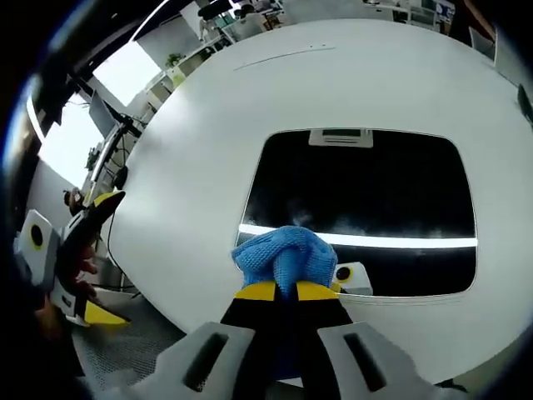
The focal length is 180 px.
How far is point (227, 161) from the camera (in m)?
0.225
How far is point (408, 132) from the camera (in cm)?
14.6
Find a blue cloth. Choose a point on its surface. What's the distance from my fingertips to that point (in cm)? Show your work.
Where the fingertips would meet: at (290, 273), depth ≈ 12.8 cm
Blue cloth: at (289, 254), depth ≈ 10.3 cm
Ahead = object depth - fingertip depth = 10.3 - 12.8 = -2.5 cm
Right of the fingertips ≈ -0.3 cm
Down from the fingertips ≈ -2.4 cm
Distance = √(ahead² + right² + down²) = √((-2.5)² + (-0.3)² + (-2.4)²) = 3.5 cm
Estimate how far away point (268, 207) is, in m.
0.169
